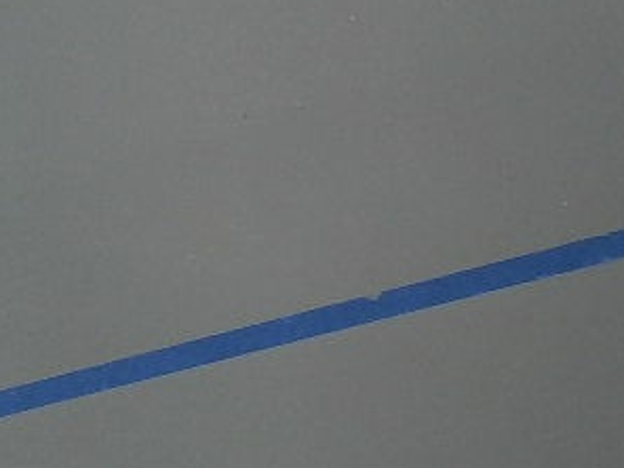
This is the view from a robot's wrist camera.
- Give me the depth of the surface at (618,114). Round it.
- 36 cm
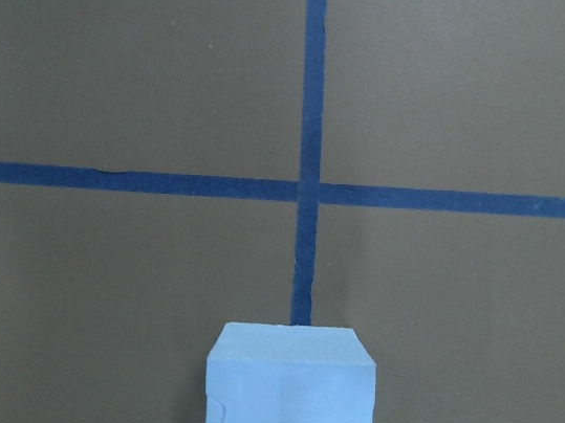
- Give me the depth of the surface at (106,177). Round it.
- 23 cm
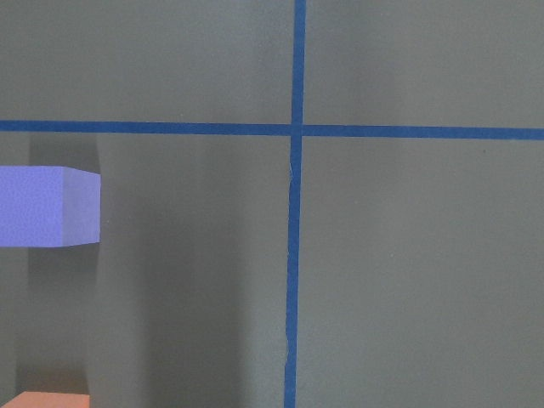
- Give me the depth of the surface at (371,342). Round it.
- 35 cm
